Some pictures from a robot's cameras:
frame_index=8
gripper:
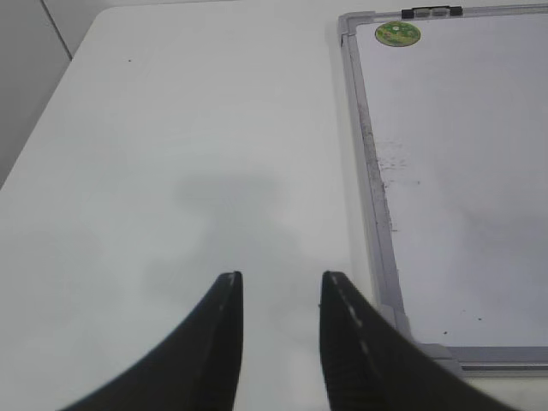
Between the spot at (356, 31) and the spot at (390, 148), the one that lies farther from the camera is the spot at (356, 31).
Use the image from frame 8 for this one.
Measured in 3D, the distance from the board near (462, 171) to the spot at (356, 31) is 263 millimetres.
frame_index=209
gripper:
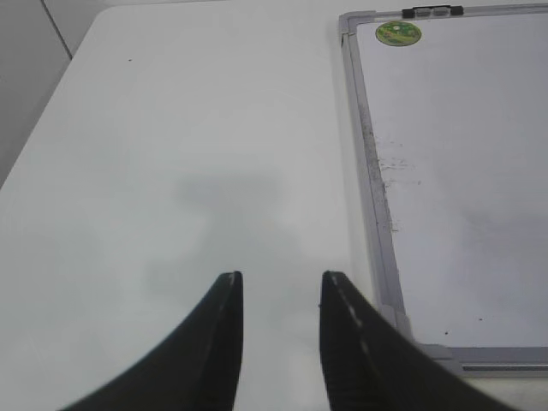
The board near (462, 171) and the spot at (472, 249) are 84 millimetres apart.
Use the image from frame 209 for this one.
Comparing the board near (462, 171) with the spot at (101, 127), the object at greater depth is the spot at (101, 127).
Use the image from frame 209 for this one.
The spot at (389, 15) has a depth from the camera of 575 millimetres.
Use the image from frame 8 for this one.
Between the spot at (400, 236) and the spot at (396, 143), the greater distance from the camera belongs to the spot at (396, 143).
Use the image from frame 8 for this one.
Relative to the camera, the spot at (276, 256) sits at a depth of 352 millimetres.
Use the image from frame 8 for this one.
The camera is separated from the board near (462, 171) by 394 millimetres.
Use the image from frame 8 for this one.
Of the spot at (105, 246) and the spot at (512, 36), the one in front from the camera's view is the spot at (105, 246).
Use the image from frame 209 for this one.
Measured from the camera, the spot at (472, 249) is 341 millimetres away.
